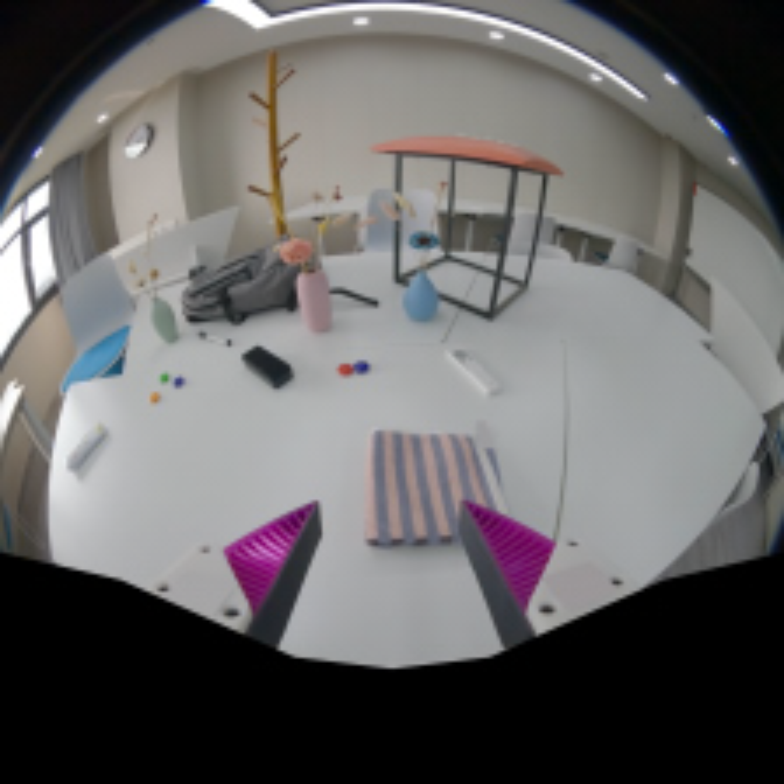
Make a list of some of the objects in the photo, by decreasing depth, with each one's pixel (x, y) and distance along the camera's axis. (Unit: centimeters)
- wooden coat rack: [274, 194], 103.9 cm
- gray backpack: [253, 281], 74.3 cm
- blue vase: [421, 295], 71.2 cm
- green vase: [162, 316], 66.0 cm
- pink vase: [313, 288], 65.0 cm
- white remote control: [463, 358], 63.6 cm
- striped cloth: [418, 484], 42.2 cm

